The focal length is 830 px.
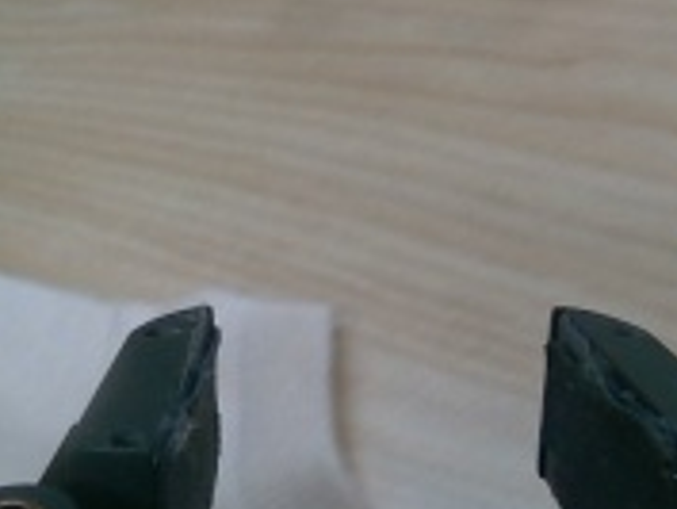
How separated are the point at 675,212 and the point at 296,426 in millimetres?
82

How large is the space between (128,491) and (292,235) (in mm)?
113

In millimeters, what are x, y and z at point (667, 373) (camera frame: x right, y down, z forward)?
(32, 12, 82)

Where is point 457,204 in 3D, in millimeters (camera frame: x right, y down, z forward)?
(24, -10, 174)

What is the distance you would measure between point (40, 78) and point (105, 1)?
0.03m

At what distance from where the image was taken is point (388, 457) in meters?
0.14

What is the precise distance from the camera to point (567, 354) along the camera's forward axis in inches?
3.65

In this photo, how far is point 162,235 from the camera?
188 mm

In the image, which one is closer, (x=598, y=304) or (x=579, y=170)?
(x=598, y=304)

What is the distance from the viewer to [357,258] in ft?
0.56

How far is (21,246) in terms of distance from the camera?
19.7cm

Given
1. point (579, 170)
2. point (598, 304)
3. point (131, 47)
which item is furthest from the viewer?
point (131, 47)

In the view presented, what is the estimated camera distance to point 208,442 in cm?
8.7

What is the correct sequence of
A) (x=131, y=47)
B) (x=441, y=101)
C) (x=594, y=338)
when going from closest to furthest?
(x=594, y=338) → (x=441, y=101) → (x=131, y=47)

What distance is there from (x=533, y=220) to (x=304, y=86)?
0.07 meters

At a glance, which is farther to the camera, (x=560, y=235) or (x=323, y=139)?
(x=323, y=139)

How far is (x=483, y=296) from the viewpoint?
0.519ft

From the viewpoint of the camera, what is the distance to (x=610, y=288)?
153mm

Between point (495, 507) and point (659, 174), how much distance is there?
3.00 inches

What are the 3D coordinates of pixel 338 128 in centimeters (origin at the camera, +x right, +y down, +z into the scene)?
(0.0, -2.9, 19.7)

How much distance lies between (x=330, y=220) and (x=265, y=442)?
0.06 meters

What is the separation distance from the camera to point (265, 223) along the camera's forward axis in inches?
7.21

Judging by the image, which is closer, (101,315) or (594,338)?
(594,338)
